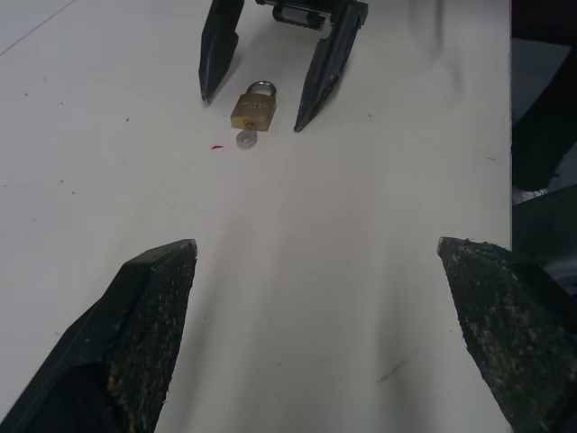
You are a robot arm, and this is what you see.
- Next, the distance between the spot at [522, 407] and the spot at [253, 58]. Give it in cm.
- Roughly 24.6 centimeters.
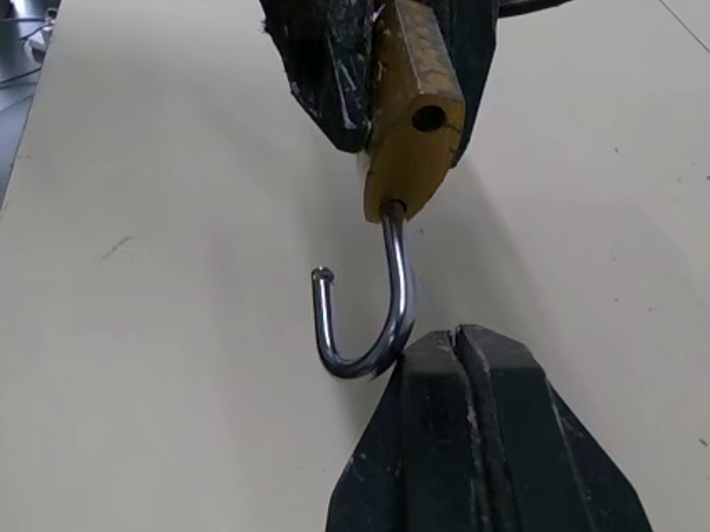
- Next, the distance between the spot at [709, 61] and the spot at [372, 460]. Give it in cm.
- Roughly 37.6 centimeters.
